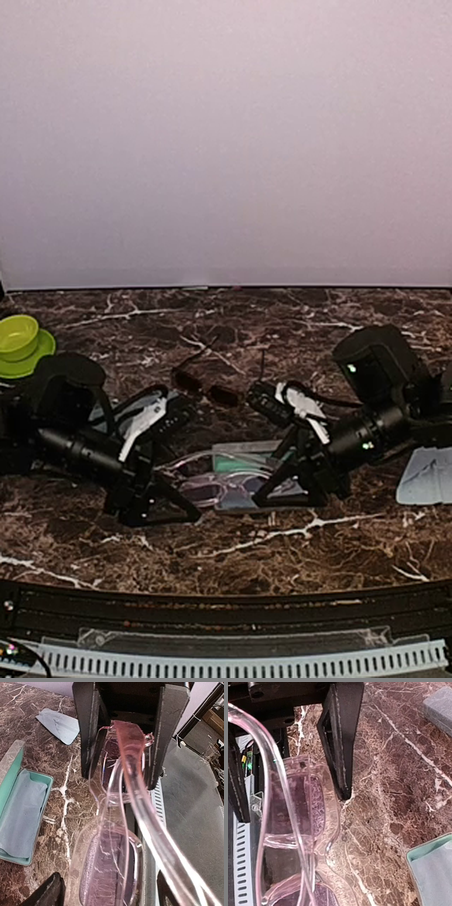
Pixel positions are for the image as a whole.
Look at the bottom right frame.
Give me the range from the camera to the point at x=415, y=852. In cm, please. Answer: Approximately 23.2 cm
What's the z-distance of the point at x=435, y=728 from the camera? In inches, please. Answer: Approximately 12.4 in
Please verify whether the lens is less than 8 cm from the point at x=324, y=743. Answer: No
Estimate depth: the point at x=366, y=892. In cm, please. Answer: Approximately 23.7 cm
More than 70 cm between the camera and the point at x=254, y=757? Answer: No
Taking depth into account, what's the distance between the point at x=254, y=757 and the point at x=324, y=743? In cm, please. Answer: Approximately 30.5 cm
